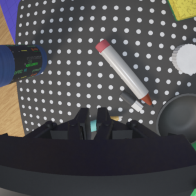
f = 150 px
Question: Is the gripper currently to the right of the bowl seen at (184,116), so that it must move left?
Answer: no

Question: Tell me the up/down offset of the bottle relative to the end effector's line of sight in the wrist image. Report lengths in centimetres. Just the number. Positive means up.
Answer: 4.3

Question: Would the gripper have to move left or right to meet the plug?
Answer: right

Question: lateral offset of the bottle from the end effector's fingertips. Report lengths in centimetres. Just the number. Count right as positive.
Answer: -10.6

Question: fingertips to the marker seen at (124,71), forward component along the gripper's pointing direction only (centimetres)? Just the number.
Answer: 10.2

